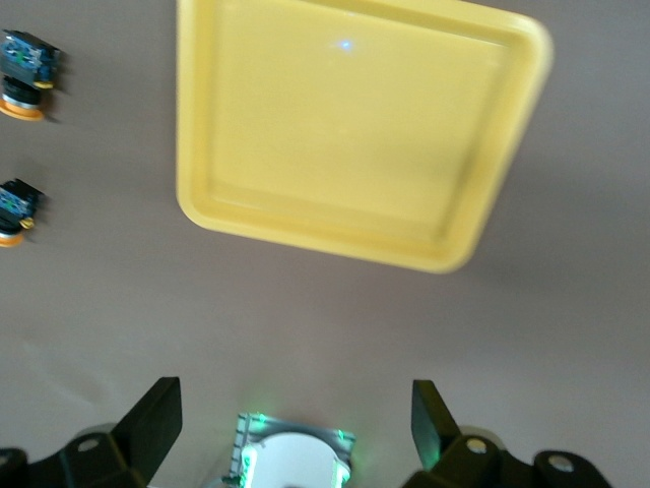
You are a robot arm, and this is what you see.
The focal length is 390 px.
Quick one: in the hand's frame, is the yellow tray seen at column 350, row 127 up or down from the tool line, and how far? up 15.4 cm
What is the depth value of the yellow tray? 41.8 cm
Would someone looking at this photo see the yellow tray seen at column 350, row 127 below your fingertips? no
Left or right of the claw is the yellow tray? right
